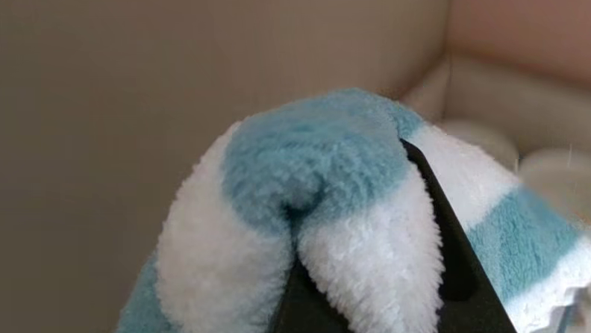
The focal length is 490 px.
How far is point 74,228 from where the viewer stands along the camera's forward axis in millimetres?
198

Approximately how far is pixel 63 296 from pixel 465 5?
1.215ft

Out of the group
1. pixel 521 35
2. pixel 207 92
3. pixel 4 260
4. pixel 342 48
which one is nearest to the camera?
pixel 4 260

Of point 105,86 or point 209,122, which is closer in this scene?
point 105,86

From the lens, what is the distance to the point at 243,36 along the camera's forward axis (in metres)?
0.23

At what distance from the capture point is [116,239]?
21.8 centimetres

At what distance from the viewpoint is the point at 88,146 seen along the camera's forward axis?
0.621 ft

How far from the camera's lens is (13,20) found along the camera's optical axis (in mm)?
152

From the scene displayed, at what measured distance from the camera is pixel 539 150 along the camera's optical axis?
0.42m

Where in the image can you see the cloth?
[313,195]

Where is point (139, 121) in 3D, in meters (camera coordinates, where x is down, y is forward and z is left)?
(-0.019, 0.204, 0.064)

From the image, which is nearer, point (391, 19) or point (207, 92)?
point (207, 92)

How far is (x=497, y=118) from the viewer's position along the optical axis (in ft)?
1.42

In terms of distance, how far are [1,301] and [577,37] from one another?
1.343 ft

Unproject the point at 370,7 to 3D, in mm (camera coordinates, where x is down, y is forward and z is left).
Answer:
(-104, 313, -49)

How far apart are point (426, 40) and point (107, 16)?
0.29 metres

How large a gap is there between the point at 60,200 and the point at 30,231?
0.01 meters

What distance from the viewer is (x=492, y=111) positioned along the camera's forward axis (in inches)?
16.98
